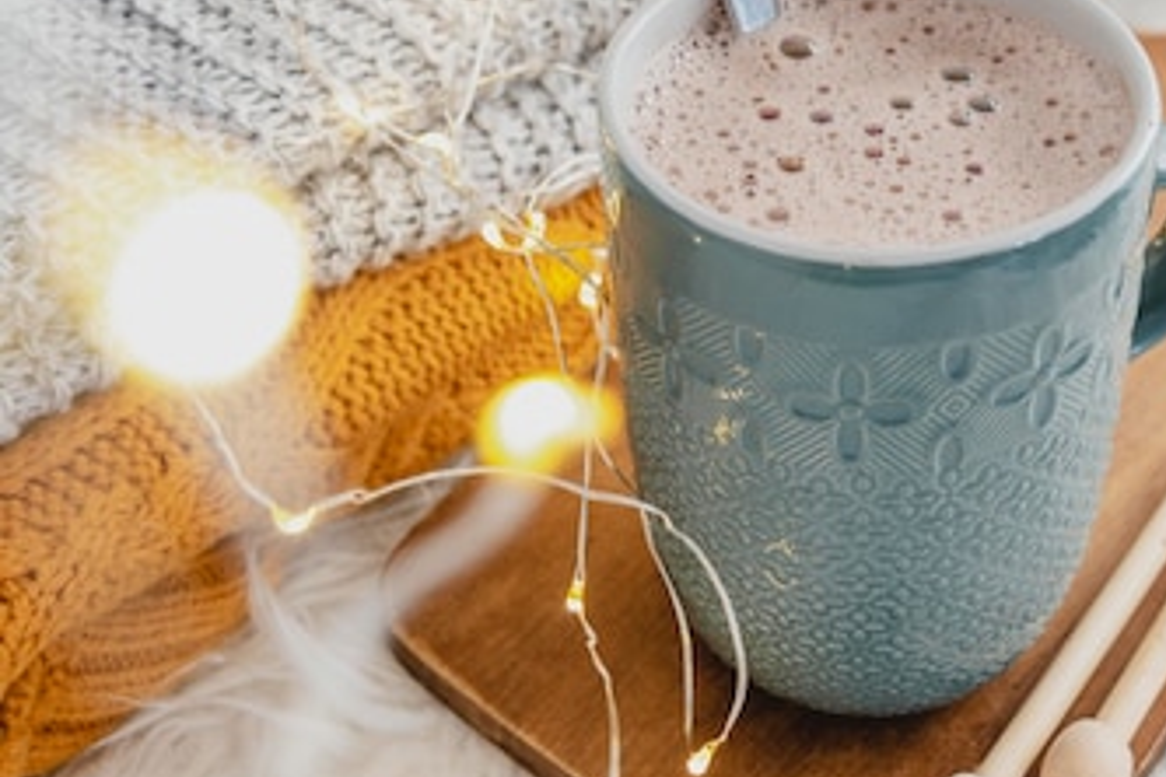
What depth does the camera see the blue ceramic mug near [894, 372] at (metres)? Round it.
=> Approx. 0.44 m
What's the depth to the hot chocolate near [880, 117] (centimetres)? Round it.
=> Approx. 47 cm
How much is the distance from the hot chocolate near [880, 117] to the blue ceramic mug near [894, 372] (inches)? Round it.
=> Approx. 2 in
